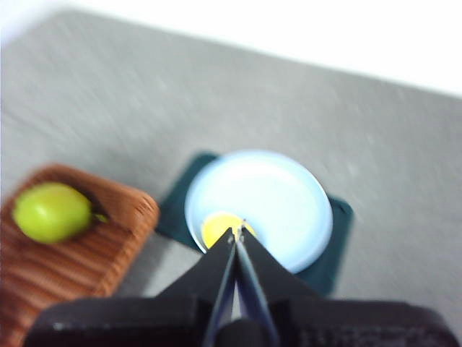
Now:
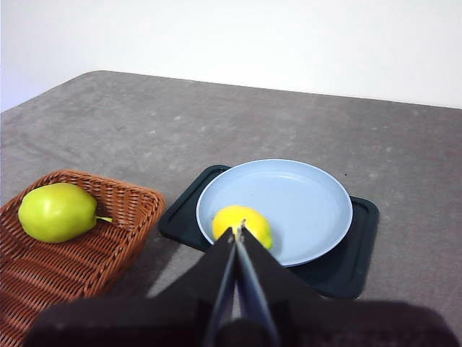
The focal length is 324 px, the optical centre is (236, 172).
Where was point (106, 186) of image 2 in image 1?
[98, 185]
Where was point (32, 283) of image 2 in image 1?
[38, 284]
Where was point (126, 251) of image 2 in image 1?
[125, 265]
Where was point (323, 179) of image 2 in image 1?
[306, 180]
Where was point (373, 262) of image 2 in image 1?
[343, 265]
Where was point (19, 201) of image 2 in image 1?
[13, 204]
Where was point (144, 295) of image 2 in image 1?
[140, 294]
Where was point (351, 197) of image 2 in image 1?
[330, 197]
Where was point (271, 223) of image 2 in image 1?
[254, 226]
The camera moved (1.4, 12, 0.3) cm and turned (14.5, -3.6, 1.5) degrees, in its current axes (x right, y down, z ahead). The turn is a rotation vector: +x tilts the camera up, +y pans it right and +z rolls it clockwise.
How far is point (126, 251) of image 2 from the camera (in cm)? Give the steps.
In image 1: (125, 265)
Lens distortion: small
Corrected for the turn = (125, 265) rotated by (-14.5, 3.6, -1.5) degrees = (140, 363)
Shift in y = 363 - 251 = 112 px
Pixels from centre = 363 - 172 = 191 px
Depth = (focal length * move down - pixels from centre * move ahead) / shift = (324 * 12 - 191 * 0.3) / 112 = (3888 - 57.3) / 112 = 3830.7 / 112 = 34.2 cm
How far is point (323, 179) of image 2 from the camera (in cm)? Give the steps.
In image 1: (306, 180)
Lens distortion: small
Corrected for the turn = (306, 180) rotated by (-14.5, 3.6, -1.5) degrees = (332, 263)
Shift in y = 263 - 179 = 84 px
Pixels from centre = 263 - 172 = 91 px
Depth = (focal length * move down - pixels from centre * move ahead) / shift = (324 * 12 - 91 * 0.3) / 84 = (3888 - 27.3) / 84 = 3860.7 / 84 = 46.0 cm
